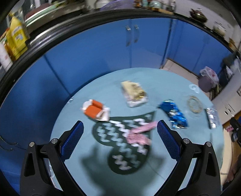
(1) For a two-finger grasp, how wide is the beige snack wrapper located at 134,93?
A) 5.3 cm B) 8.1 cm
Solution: A
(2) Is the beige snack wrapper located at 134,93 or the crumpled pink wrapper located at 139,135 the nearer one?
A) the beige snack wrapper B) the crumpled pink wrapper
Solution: B
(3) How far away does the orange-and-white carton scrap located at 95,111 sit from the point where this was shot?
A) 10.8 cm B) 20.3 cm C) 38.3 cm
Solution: B
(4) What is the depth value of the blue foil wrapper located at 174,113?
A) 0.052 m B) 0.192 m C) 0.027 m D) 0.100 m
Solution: B
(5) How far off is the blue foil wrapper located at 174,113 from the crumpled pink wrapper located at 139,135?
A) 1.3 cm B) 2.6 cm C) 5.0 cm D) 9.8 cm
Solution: D
